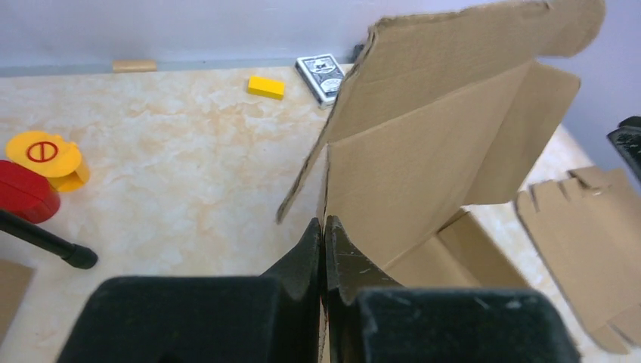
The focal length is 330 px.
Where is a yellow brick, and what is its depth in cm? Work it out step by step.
Position in the image: (265, 87)
Opposite edges: (248, 83), (283, 91)
Apparent size = √((283 − 248)² + (91 − 83)²) = 36 px
Real size ≈ 5.0 cm
Distance from the camera = focal length × real size / apparent size = 330 × 5.0 / 36 = 45.8 cm
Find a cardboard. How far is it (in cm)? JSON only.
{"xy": [580, 212], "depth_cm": 55.5}
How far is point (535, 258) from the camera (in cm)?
47.7
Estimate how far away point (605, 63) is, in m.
0.643
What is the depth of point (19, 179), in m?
0.287
